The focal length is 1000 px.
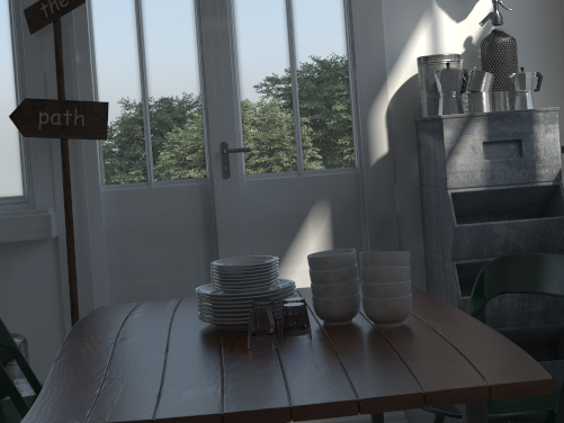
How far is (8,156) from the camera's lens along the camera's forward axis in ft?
15.6

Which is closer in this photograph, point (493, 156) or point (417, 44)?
point (493, 156)

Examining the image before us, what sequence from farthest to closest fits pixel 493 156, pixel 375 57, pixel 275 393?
pixel 375 57 → pixel 493 156 → pixel 275 393

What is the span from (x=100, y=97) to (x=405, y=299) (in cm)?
246

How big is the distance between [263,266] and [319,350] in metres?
0.43

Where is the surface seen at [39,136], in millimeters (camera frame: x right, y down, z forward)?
(-1081, -336, 4488)

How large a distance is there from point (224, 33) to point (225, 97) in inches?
12.0

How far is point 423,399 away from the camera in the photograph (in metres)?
2.05

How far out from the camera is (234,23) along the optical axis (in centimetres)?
478

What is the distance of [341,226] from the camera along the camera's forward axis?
4.86 m

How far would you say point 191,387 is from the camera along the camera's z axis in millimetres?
2275

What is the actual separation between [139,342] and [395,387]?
98cm

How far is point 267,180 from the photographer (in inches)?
190

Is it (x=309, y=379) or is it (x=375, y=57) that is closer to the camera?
(x=309, y=379)

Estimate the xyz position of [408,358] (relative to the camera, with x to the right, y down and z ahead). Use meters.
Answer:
(0.30, 0.35, 2.39)

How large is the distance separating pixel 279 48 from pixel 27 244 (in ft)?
4.96

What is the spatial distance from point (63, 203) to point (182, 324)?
6.05 feet

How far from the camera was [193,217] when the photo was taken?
15.8 feet

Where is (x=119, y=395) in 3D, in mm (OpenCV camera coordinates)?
(-360, 408, 2257)

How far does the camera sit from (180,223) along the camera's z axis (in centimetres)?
482

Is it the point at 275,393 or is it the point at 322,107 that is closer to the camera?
the point at 275,393

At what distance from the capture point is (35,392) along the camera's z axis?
12.6ft

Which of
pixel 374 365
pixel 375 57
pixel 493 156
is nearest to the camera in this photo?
pixel 374 365
